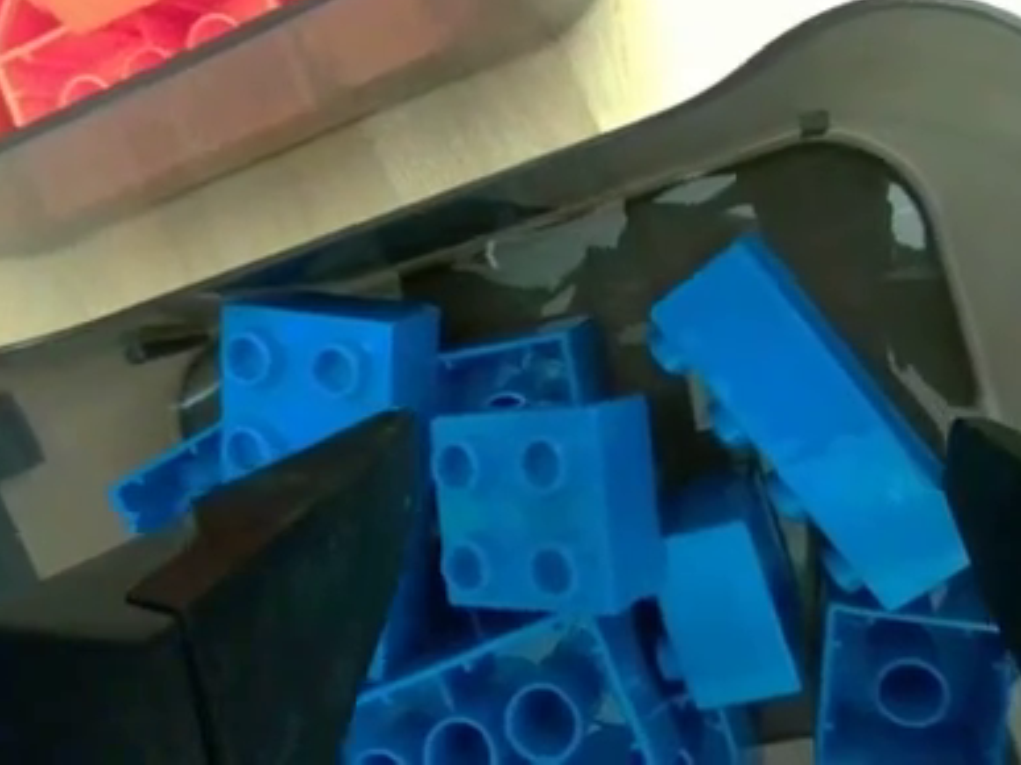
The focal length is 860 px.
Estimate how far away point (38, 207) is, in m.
0.14
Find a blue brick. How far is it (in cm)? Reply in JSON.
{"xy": [729, 584], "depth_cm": 14.6}
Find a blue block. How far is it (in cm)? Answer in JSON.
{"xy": [542, 470], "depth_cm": 13.4}
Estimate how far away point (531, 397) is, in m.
0.16
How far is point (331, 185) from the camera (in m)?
0.19
